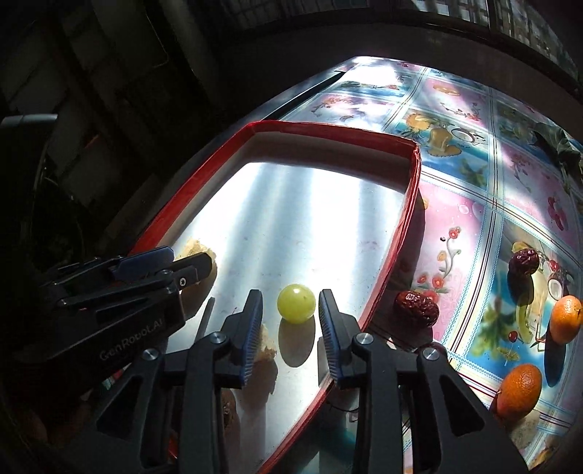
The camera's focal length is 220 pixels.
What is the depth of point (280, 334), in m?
0.135
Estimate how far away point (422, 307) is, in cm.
10.4
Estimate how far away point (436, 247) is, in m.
0.138
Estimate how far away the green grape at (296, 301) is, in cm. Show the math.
Actual span: about 2.4 cm
Edge pixels: (296, 283), (296, 324)
Apparent span = 324 - 283 = 41 px
Depth = focal length * actual span / apparent span = 220 * 2.4 / 41 = 12.9 cm
